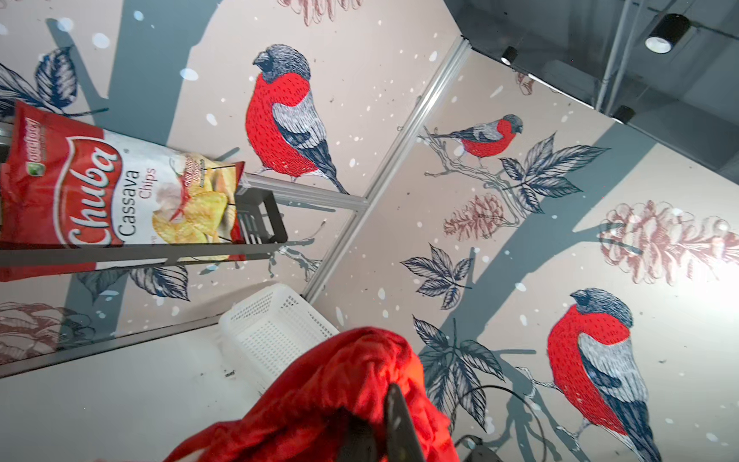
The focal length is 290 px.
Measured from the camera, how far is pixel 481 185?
76.6 centimetres

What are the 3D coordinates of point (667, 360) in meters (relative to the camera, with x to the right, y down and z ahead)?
(0.595, 0.241, 0.559)

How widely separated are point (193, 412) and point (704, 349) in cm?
101.6

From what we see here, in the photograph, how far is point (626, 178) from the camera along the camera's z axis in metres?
0.595

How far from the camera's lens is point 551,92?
0.677 m

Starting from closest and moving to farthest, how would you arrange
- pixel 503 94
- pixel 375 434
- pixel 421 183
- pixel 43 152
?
pixel 375 434
pixel 43 152
pixel 503 94
pixel 421 183

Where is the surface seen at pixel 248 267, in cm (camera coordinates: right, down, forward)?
(-34.5, 9.6, 82.8)

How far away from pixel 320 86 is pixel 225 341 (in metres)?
0.597

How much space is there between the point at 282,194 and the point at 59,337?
495 millimetres

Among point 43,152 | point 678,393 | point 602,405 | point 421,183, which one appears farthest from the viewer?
point 421,183

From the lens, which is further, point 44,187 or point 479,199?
point 479,199

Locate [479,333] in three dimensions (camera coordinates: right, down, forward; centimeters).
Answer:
(29.7, 25.7, 76.7)

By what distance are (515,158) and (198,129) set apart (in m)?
0.702

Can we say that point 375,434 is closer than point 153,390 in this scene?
Yes

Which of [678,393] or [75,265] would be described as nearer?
[75,265]

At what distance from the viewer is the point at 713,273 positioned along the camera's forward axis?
523 millimetres

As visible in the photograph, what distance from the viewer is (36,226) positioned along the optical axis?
33.1 centimetres

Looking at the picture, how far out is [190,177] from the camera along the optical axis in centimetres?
44.0

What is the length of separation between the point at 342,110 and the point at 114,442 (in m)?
0.749

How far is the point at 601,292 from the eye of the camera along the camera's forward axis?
2.030ft

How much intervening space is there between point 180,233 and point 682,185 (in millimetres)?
909

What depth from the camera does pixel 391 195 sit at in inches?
36.73

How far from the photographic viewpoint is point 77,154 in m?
0.347
